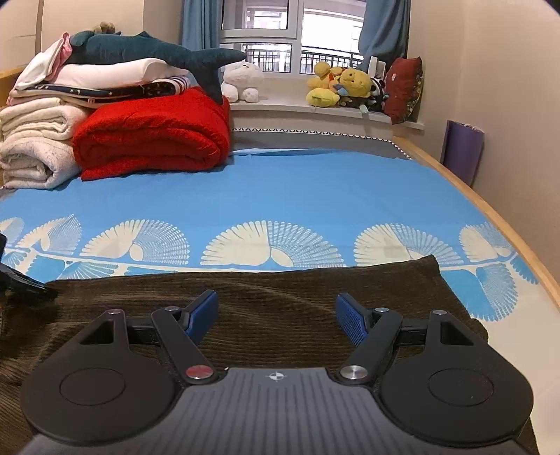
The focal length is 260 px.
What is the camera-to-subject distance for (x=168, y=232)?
22.21 inches

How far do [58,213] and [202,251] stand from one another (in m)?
0.55

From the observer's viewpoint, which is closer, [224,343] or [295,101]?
[224,343]

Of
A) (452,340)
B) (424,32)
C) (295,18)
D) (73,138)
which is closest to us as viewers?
(452,340)

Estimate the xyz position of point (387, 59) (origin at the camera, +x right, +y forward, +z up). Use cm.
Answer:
(76.1, 141.0, 122.2)

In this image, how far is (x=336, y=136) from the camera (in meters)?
1.24

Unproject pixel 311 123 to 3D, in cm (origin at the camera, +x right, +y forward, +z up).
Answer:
(16.7, 125.4, 56.9)

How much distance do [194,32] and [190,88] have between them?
0.99 m

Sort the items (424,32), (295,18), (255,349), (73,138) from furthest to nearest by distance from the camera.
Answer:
(295,18) > (424,32) > (73,138) > (255,349)

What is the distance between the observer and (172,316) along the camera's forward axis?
0.280 ft

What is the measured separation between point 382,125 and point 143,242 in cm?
126.9

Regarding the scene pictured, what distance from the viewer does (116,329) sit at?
0.07 meters

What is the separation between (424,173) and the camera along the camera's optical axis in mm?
900

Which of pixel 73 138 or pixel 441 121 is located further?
pixel 441 121

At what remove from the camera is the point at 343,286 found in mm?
433

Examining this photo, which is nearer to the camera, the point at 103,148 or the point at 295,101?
the point at 103,148

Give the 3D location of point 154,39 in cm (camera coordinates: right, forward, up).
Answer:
(-50.2, 74.7, 78.5)

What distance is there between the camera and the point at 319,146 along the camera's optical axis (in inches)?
42.79

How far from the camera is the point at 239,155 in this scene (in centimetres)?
97.3

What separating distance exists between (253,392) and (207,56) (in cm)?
100.1

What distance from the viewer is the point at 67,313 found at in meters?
0.34

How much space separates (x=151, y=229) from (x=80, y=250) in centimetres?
19.3

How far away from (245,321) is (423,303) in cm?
30.7
